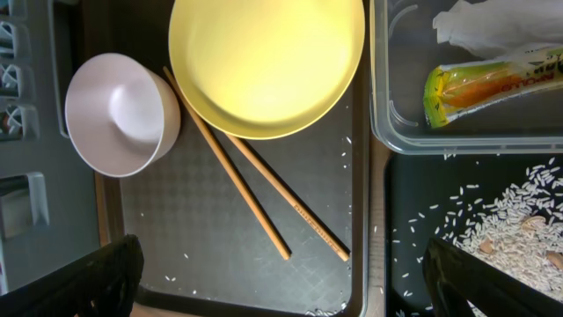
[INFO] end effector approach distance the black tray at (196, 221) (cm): 19.1
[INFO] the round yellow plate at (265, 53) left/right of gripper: left
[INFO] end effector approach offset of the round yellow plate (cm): 22.1
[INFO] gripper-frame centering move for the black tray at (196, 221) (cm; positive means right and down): [-9.4, 12.9]
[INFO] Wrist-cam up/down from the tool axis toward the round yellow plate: up
